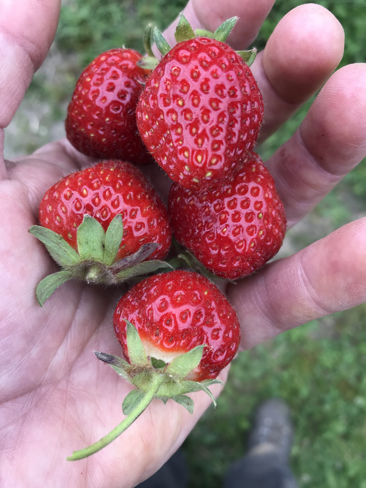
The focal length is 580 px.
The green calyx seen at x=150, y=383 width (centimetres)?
Approx. 2.8 centimetres.

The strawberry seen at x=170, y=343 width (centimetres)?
Approx. 3.3 centimetres.

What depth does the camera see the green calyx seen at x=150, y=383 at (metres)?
Approx. 0.149 metres.

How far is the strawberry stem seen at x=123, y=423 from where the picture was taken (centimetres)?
Approx. 14.0 centimetres.

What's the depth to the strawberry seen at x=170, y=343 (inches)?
Approx. 5.8 inches.

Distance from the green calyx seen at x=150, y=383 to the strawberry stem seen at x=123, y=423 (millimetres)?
Approx. 13 millimetres.

